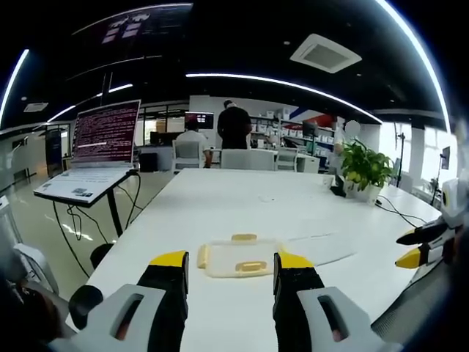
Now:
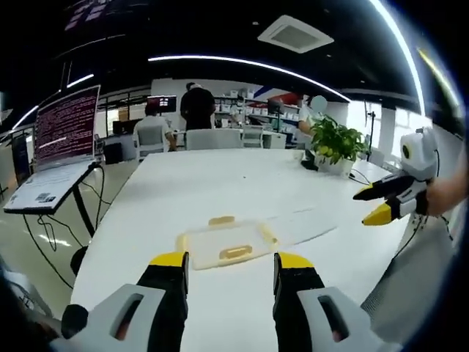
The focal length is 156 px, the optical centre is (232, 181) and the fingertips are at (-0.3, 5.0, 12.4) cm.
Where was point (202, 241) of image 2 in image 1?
[222, 253]
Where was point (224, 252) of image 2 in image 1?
[240, 265]
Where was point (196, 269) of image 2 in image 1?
[212, 277]
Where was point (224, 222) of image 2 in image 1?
[246, 239]
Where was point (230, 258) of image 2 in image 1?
[245, 271]
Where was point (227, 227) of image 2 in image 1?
[248, 244]
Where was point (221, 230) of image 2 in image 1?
[242, 246]
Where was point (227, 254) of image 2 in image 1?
[243, 267]
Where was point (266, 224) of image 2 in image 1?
[284, 244]
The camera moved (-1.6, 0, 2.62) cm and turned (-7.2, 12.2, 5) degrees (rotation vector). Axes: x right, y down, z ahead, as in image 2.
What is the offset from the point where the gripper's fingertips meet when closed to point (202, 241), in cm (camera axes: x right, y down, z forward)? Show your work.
In image 1: (222, 253)
Lens distortion: small
Without the rotation = (222, 253) rotated by (7.2, -12.2, -5) degrees = (195, 234)
Disparity in x = 195 - 202 = -7 px, too small to triangulate
Depth: about 30.4 cm
Right of the camera: about -6.2 cm
Down from the camera: about 12.5 cm
Offset = (right, down, depth) - fingertips = (-6.2, 12.5, 30.4) - (-0.3, 5.0, 12.4) = (-5.9, 7.5, 18.0) cm
Is that point where the fingertips would close? no
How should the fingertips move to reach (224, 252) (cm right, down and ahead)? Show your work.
In image 1: (240, 265)
Lens distortion: too large to triangulate
Depth: about 24.4 cm
Right of the camera: about -1.3 cm
Down from the camera: about 12.0 cm
Offset = (right, down, depth) - fingertips = (-1.3, 12.0, 24.4) - (-0.3, 5.0, 12.4) = (-1.0, 7.0, 12.0) cm
Is that point where the fingertips would close? no
